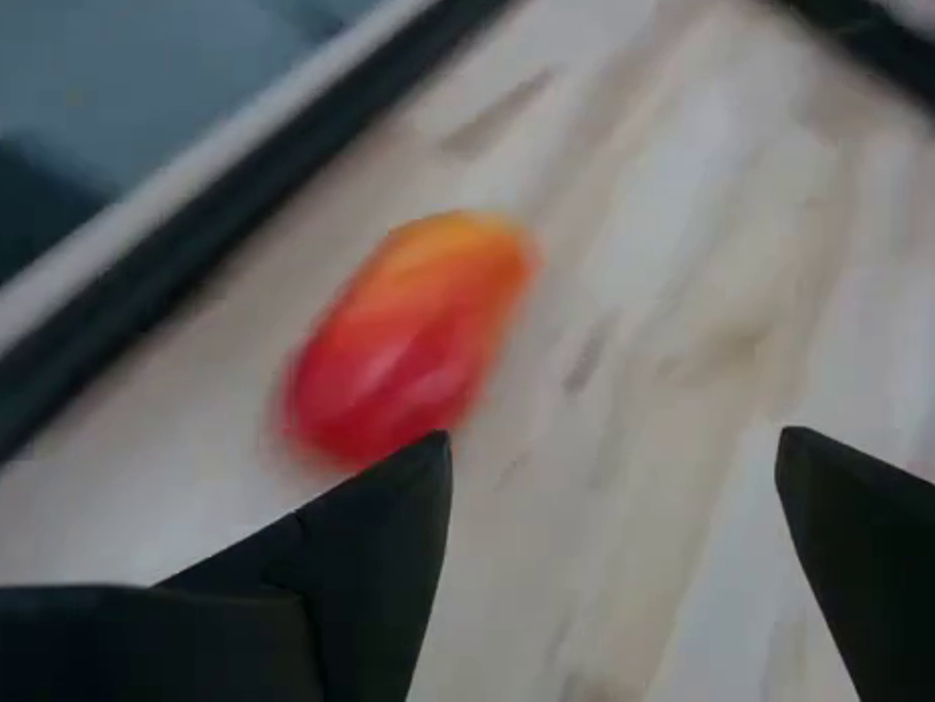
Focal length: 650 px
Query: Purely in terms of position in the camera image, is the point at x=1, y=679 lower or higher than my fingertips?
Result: Lower.
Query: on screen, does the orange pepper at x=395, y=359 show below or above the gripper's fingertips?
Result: Above.
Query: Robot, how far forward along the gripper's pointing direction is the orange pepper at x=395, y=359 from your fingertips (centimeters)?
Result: 10.5 centimeters.
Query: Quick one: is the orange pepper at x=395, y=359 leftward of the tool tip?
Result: Yes.
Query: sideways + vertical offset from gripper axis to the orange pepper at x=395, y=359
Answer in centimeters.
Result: Left by 6.4 centimeters / down by 2.2 centimeters.
